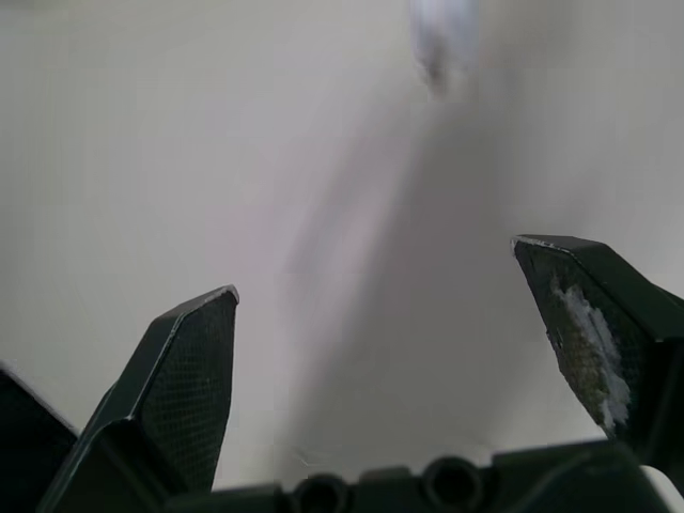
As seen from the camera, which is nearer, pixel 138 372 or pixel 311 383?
pixel 138 372

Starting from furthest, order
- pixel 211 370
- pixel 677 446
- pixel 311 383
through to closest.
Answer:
pixel 311 383
pixel 211 370
pixel 677 446

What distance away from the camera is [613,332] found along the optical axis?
65mm

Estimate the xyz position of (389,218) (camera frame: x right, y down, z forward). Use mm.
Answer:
(21, -15, 164)

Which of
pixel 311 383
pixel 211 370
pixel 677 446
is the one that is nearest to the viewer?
pixel 677 446

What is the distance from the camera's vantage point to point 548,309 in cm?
8.7

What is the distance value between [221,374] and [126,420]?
1.18 inches

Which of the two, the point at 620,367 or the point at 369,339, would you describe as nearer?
the point at 620,367

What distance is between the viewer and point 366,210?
169 millimetres

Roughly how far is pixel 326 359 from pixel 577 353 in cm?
9.6

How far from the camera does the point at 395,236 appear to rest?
16.2 cm

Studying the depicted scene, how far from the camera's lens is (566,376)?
8.2 centimetres

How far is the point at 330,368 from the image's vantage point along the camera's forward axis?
15.6 centimetres

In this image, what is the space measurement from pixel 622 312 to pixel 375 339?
99 millimetres

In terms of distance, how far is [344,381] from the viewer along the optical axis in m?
0.15

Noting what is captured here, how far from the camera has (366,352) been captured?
0.15 metres

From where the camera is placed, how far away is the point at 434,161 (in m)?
0.16

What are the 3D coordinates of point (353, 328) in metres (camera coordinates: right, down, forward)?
(0.006, 0.027, 0.159)

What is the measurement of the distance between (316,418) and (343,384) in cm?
1.5

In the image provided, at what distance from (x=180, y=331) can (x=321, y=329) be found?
0.299ft

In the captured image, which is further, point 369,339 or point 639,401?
point 369,339

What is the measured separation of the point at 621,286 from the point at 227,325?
3.04 inches

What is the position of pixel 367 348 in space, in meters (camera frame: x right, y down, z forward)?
(0.011, 0.034, 0.155)
